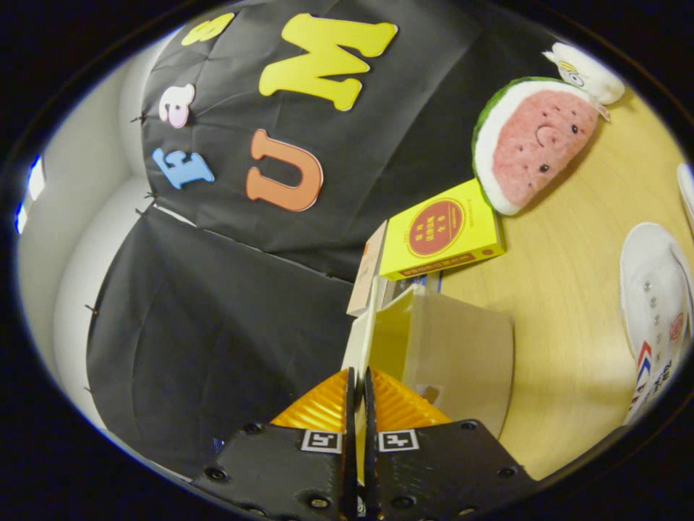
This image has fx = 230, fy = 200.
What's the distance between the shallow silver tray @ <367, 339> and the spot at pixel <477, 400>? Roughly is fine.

I can't see the shallow silver tray here.

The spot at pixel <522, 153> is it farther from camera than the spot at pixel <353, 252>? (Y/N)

N

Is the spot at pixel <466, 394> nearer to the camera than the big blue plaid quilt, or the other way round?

I don't see the big blue plaid quilt anywhere in the frame.

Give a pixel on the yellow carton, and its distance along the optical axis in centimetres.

<442, 231>, 41 centimeters

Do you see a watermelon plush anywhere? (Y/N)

Y

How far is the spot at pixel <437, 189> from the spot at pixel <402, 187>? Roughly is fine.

11 centimeters

